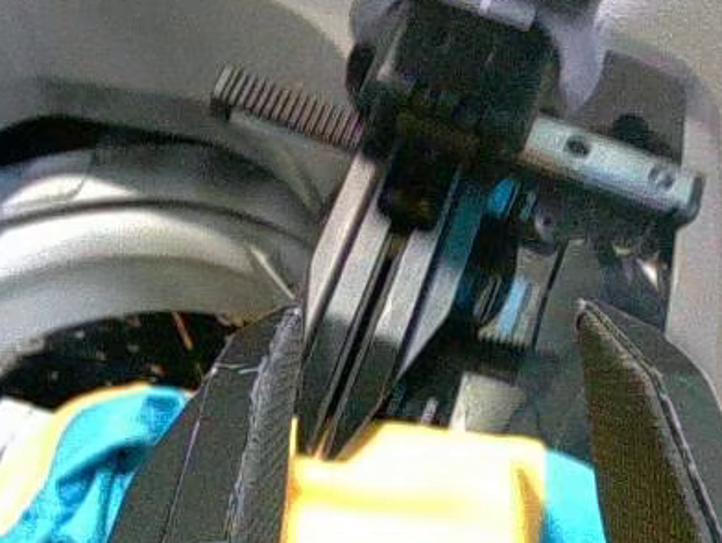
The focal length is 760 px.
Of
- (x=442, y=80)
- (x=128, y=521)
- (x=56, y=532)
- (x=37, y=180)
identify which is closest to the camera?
(x=128, y=521)

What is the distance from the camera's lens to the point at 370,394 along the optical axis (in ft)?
0.45

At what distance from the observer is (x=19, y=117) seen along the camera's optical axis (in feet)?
1.25

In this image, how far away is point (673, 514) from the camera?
0.08 metres

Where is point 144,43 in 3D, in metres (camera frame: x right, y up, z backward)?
(-0.102, 0.108, -0.346)

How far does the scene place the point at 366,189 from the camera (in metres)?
0.15

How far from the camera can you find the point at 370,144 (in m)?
0.16

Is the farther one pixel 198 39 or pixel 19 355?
pixel 19 355

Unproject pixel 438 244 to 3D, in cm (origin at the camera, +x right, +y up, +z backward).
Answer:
(1.5, 0.6, -15.0)

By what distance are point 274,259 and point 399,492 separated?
0.955 ft

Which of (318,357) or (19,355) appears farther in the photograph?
(19,355)

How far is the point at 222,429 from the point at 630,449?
0.05m

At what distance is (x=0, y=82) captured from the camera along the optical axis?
1.192 feet

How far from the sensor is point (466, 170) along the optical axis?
0.15 m

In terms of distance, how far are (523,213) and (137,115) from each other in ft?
0.85

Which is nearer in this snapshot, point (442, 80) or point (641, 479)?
point (641, 479)

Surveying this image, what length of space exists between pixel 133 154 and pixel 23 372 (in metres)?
0.17

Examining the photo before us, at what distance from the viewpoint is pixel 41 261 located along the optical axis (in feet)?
1.37

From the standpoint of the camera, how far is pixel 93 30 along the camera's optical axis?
13.86 inches

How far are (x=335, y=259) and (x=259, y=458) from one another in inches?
2.85

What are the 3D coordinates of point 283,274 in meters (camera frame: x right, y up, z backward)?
(-0.042, -0.001, -0.410)

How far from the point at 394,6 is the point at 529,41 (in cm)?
2.8

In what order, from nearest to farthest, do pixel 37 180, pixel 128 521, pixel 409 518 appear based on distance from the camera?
pixel 128 521 → pixel 409 518 → pixel 37 180
